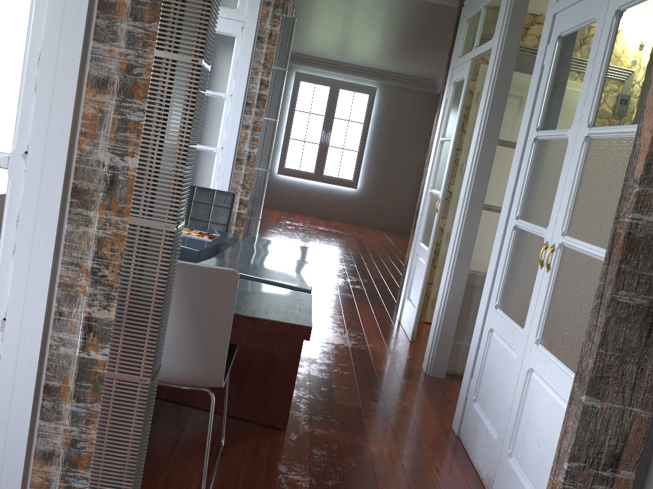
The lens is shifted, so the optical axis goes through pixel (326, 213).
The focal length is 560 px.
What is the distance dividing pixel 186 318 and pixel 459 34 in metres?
3.68

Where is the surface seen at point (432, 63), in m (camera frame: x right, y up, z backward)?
(1.69, 2.40, -9.04)

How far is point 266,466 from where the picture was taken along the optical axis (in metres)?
2.36

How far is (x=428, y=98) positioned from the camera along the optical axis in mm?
10953

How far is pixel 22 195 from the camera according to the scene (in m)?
1.39

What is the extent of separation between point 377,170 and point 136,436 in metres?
9.88

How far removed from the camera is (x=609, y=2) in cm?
220

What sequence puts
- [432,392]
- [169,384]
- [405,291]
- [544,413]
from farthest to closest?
1. [405,291]
2. [432,392]
3. [544,413]
4. [169,384]

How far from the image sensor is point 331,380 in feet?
11.0

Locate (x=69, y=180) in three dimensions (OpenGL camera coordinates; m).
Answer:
(-0.63, 0.08, -1.39)

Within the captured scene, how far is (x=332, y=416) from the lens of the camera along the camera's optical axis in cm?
291

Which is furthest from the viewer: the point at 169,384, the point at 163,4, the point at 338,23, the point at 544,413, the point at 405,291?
the point at 338,23

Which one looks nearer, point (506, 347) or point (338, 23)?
point (506, 347)

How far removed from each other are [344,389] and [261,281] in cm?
94

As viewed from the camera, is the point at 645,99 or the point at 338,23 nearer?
the point at 645,99

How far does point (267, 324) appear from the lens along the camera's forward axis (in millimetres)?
2175

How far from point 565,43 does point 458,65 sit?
1.93 m

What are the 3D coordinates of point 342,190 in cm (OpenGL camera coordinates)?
(31, 45, -1112)

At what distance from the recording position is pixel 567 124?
241 cm

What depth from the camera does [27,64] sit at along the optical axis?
1.35 meters

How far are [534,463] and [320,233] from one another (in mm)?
6935

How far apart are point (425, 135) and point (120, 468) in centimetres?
1015

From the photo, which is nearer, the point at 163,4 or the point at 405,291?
the point at 163,4
